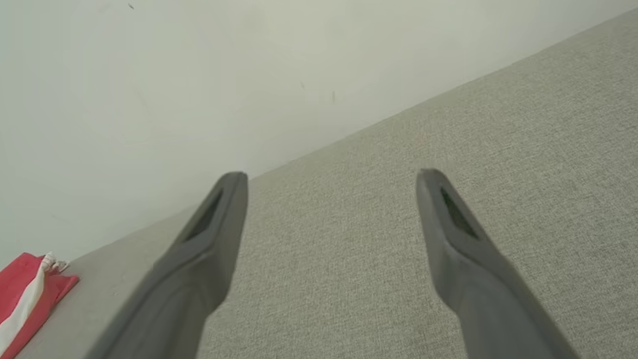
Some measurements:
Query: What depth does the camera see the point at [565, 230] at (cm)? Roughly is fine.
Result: The camera is 23cm from the point at [565, 230].
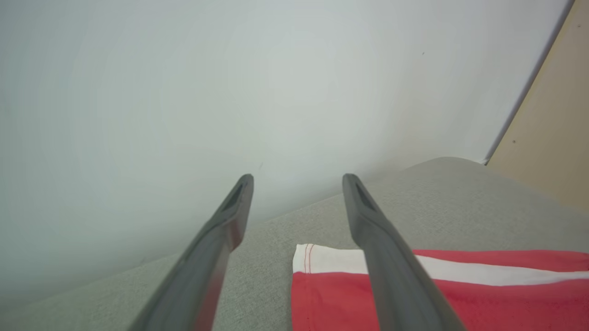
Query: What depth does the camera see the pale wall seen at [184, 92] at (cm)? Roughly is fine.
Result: The camera is 28cm from the pale wall seen at [184, 92].
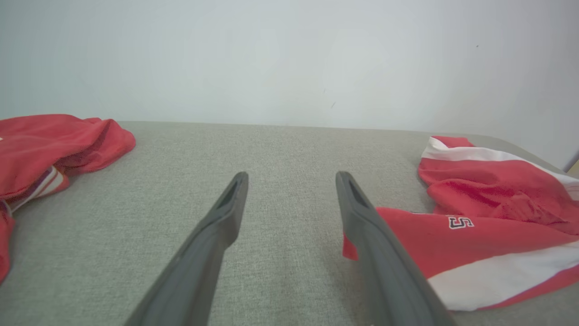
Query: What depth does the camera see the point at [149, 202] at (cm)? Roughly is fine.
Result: The camera is 22cm from the point at [149, 202].
